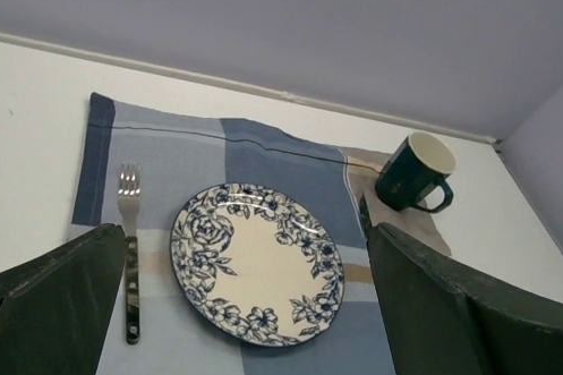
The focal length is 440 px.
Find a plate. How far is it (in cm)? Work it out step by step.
Location: (256, 264)
Opposite edges: (175, 223), (339, 305)
Size in the image = √((339 - 175)² + (305 - 223)²) = 183 px
Real size ≈ 21.3 cm
Depth = focal length · real size / size in the image = 440 · 21.3 / 183 = 51.2 cm
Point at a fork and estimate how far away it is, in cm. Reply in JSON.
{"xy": [128, 194], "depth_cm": 52.1}
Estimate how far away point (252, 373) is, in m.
0.443
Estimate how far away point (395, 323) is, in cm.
12.3
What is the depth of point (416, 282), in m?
0.105
